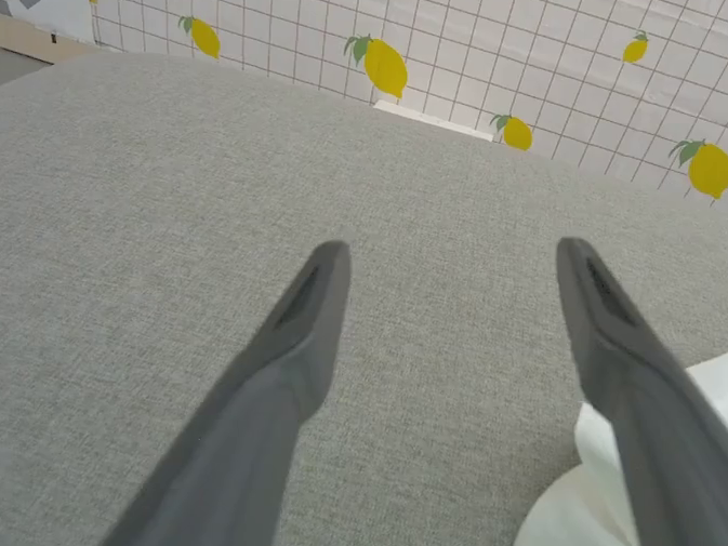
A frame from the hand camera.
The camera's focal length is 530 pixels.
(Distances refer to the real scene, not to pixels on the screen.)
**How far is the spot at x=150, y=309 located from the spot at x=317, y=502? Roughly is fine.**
10 cm.

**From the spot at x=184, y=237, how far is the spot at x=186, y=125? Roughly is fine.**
12 cm.

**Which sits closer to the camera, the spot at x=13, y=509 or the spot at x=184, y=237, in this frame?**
The spot at x=13, y=509.

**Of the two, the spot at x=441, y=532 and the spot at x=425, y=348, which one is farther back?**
The spot at x=425, y=348.

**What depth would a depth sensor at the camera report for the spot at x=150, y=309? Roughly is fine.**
23 cm.

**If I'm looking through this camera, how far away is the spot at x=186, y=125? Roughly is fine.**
34 cm.

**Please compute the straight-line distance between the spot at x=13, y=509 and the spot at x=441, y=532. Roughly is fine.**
13 cm.

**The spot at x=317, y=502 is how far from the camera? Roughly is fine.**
18 cm.

